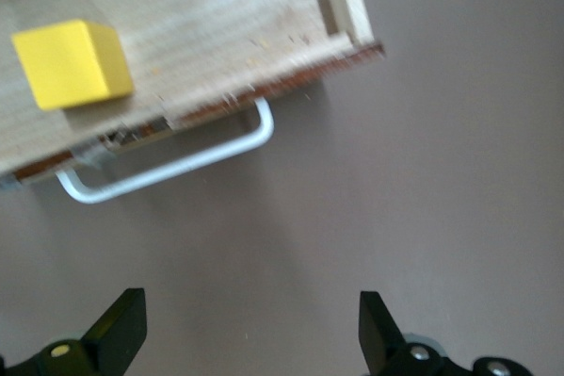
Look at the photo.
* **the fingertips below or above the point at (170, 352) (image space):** above
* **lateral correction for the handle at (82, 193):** left
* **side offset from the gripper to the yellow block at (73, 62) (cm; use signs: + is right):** -12.3
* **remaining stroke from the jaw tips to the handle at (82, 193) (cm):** 12.0
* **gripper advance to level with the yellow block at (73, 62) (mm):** 87
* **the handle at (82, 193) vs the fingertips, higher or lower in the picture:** higher
